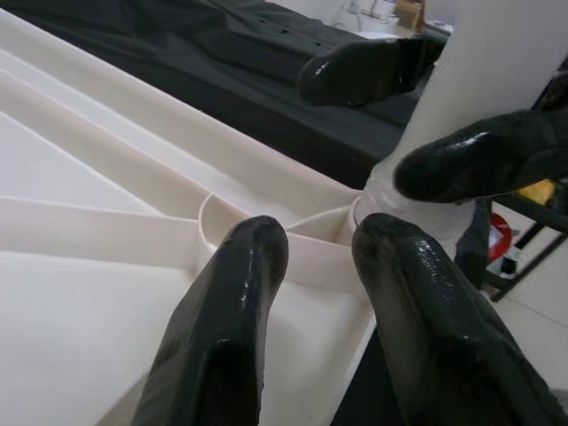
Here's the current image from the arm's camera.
the depth at the spot at 401,201? A rough figure will do.
around 0.15 metres

Please estimate how far the spot at 401,201 lies from the spot at 429,267. A rough figure will do.
around 0.08 metres

So how far away from us is the spot at 514,92 in this picture? A rough figure will do.
around 0.12 metres

The spot at 357,70 — depth? A rough figure will do.
around 0.16 metres

The spot at 450,201 — depth? A rough figure will do.
around 0.12 metres

Give me the depth of the spot at 252,413. A rough figure will do.
around 0.06 metres

